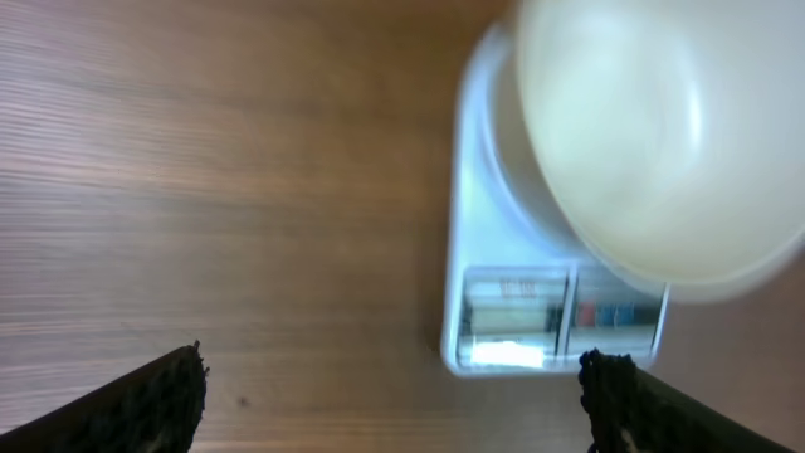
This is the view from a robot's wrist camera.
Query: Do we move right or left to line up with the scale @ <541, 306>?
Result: right
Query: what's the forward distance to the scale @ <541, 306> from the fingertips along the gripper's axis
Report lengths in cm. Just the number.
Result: 12.7
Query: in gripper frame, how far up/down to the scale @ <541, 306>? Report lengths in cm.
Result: down by 7.7
